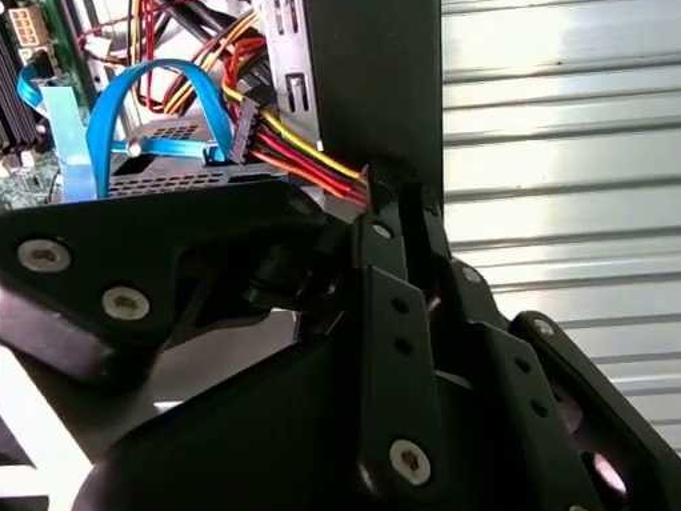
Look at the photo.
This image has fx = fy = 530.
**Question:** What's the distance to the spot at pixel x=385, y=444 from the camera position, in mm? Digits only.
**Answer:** 66

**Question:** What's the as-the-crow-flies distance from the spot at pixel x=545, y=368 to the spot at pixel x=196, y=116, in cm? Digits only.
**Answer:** 24.9

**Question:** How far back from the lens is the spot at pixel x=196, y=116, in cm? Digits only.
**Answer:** 30.1

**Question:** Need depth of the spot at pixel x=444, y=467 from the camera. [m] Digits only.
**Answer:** 0.067

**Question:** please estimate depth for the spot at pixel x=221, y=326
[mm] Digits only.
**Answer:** 107

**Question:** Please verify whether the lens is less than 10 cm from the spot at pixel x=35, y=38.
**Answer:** no

